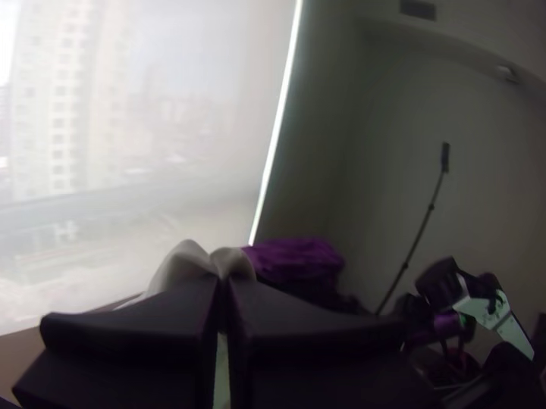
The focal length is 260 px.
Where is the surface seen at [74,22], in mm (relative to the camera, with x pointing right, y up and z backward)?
(-410, 422, -346)

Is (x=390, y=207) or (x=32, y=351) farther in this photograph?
(x=390, y=207)

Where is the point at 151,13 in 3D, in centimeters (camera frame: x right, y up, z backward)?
(-28.4, 50.7, -49.0)

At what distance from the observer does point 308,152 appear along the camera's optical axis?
53.81 inches

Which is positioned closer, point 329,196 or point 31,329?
point 31,329

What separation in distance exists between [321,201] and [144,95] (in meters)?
1.355

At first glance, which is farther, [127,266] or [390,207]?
[390,207]

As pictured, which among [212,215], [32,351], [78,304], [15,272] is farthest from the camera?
[212,215]

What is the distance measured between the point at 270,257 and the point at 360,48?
1701mm

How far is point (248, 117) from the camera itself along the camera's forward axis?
925 millimetres

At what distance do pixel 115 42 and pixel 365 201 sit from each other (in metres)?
1.766

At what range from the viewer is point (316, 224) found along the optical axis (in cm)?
181.6

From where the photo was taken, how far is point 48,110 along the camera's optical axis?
38.4cm

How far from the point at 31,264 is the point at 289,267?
2.189 ft

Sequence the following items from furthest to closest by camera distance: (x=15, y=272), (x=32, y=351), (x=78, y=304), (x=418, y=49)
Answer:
(x=418, y=49) > (x=78, y=304) > (x=15, y=272) > (x=32, y=351)

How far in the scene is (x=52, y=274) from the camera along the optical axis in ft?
1.630

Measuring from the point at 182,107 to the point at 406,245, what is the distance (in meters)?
1.685

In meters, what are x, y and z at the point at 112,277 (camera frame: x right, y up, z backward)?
(-0.482, -0.228, -0.668)

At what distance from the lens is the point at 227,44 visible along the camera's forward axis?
732 millimetres

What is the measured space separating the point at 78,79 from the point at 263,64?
2.180 ft

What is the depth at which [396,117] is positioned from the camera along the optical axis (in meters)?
1.603

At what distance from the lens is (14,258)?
15.36 inches

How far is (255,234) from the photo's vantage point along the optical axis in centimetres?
123.3
